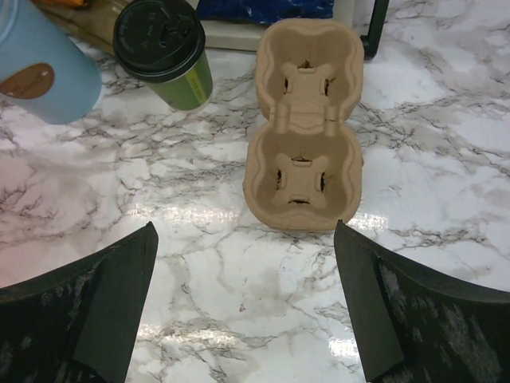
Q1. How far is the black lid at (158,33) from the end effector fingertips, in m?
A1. 0.237 m

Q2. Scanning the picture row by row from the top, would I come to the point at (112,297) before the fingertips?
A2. no

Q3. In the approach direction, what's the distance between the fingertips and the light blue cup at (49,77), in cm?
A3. 23.5 cm

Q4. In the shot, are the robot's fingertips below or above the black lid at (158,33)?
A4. below

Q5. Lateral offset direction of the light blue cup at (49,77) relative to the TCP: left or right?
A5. left

